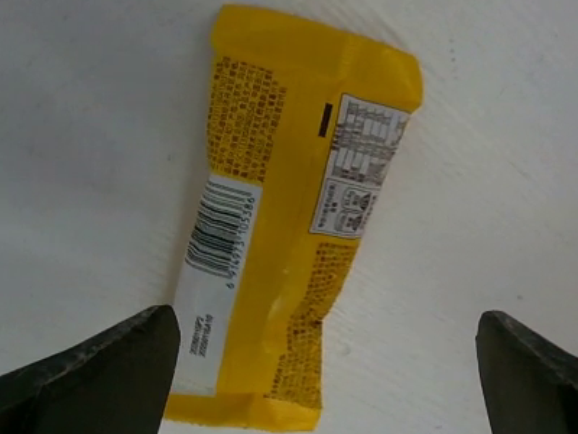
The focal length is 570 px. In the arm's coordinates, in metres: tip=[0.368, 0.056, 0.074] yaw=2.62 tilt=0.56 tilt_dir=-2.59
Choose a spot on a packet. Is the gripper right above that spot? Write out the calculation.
Packet: at (315, 100)
Going straight down, the gripper lands at: (299, 274)
Offset right in the image ≈ 0.008 m
Offset up in the image ≈ 0.052 m
Image right, in the arm's axes = (cos(yaw), sin(yaw)) = (cos(2.62), sin(2.62)) = (-0.867, 0.498)
Image up, in the arm's axes = (-sin(yaw), cos(yaw)) = (-0.498, -0.867)
Move = offset right × image right + offset up × image up = 0.008 × (-0.867, 0.498) + 0.052 × (-0.498, -0.867) = (-0.033, -0.041) m
New position = tip + move = (0.368, 0.056) + (-0.033, -0.041) = (0.335, 0.015) m
Length of the move = √((-0.033)² + (-0.041)²) = 0.053 m
Lined up (within 0.02 m)? 0.053 ≥ 0.02, so no
